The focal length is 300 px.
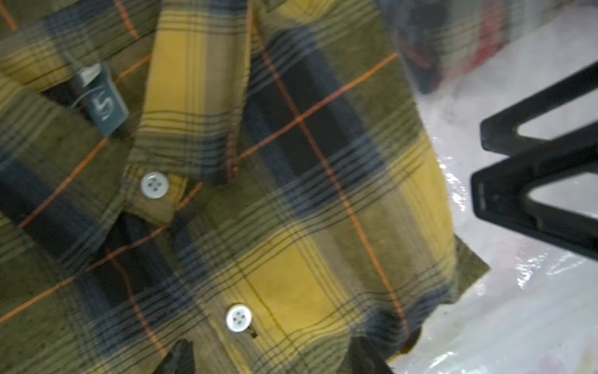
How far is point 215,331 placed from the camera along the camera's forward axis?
0.145m

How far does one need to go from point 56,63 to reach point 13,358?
127 mm

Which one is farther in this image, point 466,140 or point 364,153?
point 466,140

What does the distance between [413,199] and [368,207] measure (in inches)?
0.86

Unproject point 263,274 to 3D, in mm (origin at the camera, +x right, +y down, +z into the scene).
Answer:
(-18, 39, 145)

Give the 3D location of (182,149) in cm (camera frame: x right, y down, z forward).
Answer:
(-5.5, -1.6, 13.8)

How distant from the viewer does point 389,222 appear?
0.145 meters

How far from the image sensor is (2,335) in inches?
4.75

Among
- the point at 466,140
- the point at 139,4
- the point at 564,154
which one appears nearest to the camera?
the point at 564,154

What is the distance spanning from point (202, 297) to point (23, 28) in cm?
15.0

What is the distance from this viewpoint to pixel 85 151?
0.131 meters

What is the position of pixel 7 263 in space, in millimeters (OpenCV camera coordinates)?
(-130, 32, 124)

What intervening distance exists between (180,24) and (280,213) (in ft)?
0.314

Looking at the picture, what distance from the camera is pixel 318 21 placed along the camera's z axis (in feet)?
0.494

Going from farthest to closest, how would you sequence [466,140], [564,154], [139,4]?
[466,140] → [139,4] → [564,154]

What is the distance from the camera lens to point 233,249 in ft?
0.471

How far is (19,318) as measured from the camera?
0.124 metres

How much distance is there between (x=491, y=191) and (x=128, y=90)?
6.23 inches

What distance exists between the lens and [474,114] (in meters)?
0.240

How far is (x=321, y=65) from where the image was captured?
0.148 m

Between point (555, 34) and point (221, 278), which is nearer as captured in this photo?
point (221, 278)

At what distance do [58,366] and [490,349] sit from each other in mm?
282

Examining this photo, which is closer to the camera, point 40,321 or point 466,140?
point 40,321
